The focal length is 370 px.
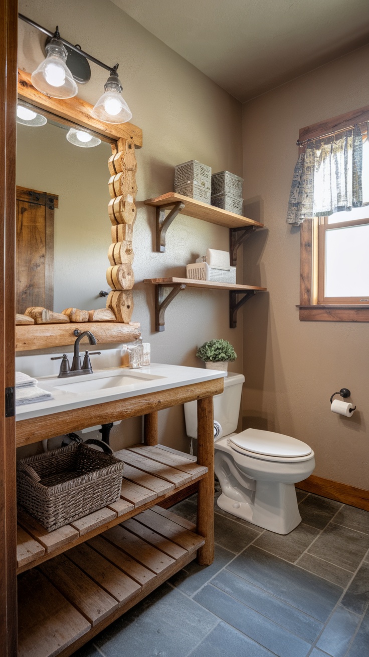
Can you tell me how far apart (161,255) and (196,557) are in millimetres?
1591

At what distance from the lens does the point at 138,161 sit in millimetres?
2059

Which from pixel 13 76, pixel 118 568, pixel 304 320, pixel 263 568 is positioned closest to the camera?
pixel 13 76

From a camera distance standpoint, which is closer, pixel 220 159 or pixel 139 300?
pixel 139 300

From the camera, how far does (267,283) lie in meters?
2.76

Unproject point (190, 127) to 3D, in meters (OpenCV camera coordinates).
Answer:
(0.04, -1.30, 2.41)

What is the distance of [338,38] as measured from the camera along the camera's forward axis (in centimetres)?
219

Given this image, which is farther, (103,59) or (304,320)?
(304,320)

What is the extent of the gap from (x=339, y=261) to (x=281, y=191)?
0.65m

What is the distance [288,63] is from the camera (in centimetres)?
242

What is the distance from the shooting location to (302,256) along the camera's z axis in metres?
2.53

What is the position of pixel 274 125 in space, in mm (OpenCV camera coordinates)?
(647, -1458, 2682)

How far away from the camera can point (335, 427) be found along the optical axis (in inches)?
94.7

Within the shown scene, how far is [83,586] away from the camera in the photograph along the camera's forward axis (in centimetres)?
135

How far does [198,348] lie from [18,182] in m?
1.43

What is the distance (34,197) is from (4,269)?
846mm

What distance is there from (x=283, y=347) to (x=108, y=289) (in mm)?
1372

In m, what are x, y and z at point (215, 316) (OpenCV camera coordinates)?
(0.22, -0.08, 2.65)

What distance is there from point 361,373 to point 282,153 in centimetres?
160

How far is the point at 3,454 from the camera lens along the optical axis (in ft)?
3.00

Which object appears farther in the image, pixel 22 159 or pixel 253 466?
pixel 253 466

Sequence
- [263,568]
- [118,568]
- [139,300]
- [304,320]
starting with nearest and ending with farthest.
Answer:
[118,568] < [263,568] < [139,300] < [304,320]

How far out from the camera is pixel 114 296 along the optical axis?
1927 mm
